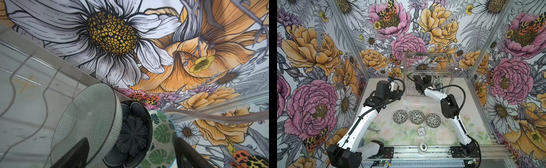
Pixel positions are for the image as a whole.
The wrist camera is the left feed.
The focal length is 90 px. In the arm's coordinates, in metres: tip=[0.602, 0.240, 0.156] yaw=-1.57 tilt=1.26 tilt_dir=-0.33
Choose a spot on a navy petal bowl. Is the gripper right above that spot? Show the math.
Navy petal bowl: pixel (133, 135)
Going straight down, the gripper lands at: (113, 146)
Error right in the image ≈ 0.087 m
Error up in the image ≈ 0.033 m
Image right, in the arm's axes = (cos(yaw), sin(yaw)) = (cos(-1.57), sin(-1.57)) = (0.001, -1.000)
Image up, in the arm's axes = (-sin(yaw), cos(yaw)) = (1.000, 0.001)
Move = error right * image right + error up * image up = 0.087 * (0.001, -1.000) + 0.033 * (1.000, 0.001) = (0.033, -0.087) m
New position = tip + move = (0.602, 0.240) + (0.033, -0.087) = (0.635, 0.153) m
Length of the move = sqrt(0.033^2 + (-0.087)^2) = 0.093 m
Lined up (within 0.02 m)? 0.093 >= 0.02, so no
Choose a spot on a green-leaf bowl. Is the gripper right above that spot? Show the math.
Green-leaf bowl: pixel (162, 133)
Going straight down, the gripper lands at: (113, 146)
Error right in the image ≈ 0.166 m
Error up in the image ≈ 0.045 m
Image right, in the arm's axes = (cos(yaw), sin(yaw)) = (cos(-1.57), sin(-1.57)) = (0.001, -1.000)
Image up, in the arm's axes = (-sin(yaw), cos(yaw)) = (1.000, 0.001)
Move = error right * image right + error up * image up = 0.166 * (0.001, -1.000) + 0.045 * (1.000, 0.001) = (0.045, -0.166) m
New position = tip + move = (0.602, 0.240) + (0.045, -0.166) = (0.647, 0.074) m
Length of the move = sqrt(0.045^2 + (-0.166)^2) = 0.172 m
Lined up (within 0.02 m)? 0.172 >= 0.02, so no
